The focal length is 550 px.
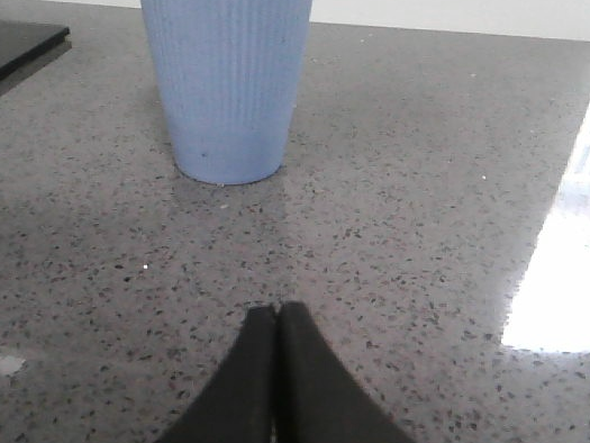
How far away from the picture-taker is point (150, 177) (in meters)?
0.268

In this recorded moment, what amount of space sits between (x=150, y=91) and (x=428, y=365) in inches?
10.40

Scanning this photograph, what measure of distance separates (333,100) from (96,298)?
0.223 m

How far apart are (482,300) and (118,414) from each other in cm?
13.3

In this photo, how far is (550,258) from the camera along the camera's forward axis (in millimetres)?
234

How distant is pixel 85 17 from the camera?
49.2cm

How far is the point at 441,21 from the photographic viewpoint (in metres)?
0.523

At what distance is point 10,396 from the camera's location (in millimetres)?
162

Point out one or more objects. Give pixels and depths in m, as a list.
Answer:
- speckled grey countertop (425, 220): 0.251 m
- light blue ribbed cup (225, 63): 0.223 m

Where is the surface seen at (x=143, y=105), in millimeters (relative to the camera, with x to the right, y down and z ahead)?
(-95, -73, 342)

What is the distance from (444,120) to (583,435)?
22.2cm

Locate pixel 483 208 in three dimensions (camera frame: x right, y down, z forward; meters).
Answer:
(0.089, -0.006, 0.263)

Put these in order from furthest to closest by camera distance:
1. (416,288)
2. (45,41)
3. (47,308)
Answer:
(45,41) → (416,288) → (47,308)

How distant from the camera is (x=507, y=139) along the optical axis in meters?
0.328

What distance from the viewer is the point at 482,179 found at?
0.287 m

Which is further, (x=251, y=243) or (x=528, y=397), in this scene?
(x=251, y=243)

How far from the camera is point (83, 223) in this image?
23.4 centimetres

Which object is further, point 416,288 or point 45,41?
point 45,41
